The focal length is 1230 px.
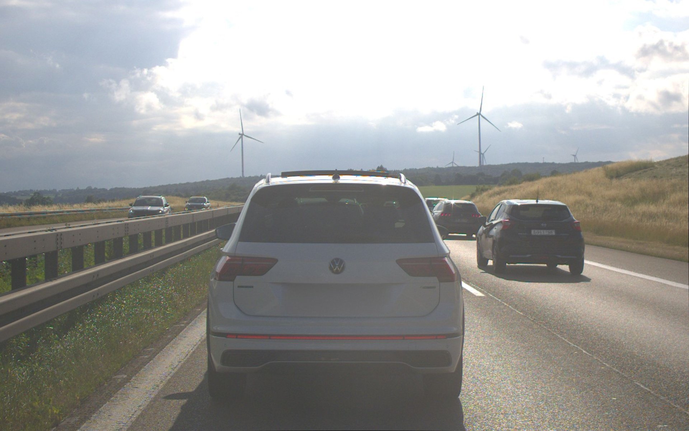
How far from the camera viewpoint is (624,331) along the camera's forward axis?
13850 mm

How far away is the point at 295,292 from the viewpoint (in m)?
7.96

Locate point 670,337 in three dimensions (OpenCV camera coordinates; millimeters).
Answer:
(3569, 1362, 13384)

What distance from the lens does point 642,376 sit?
10422 mm

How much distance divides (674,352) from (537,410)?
12.6 ft

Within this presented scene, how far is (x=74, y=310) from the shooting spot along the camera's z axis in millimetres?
10947

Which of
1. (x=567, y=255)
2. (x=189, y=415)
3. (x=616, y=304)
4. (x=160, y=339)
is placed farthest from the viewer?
(x=567, y=255)

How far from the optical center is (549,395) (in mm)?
9242

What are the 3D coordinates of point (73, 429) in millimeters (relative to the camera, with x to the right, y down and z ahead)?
(-1737, 1401, 7947)

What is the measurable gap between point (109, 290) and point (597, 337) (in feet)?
17.1

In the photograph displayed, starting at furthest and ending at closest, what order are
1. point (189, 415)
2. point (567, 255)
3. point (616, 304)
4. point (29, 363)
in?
point (567, 255), point (616, 304), point (29, 363), point (189, 415)

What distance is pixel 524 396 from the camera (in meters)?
9.21

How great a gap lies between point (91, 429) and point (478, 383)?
10.9 ft

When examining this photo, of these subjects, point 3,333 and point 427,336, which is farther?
point 3,333

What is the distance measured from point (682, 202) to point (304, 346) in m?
65.4

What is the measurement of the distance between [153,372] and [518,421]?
356 cm

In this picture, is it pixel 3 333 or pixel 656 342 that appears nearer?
pixel 3 333

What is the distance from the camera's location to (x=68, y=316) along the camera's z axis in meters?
10.7

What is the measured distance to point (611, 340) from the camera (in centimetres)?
1299

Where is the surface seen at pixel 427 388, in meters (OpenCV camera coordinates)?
(0.55, 1.13, 7.93)

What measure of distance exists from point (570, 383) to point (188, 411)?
125 inches

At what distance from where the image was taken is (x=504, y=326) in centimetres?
1415

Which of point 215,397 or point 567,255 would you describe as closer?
point 215,397
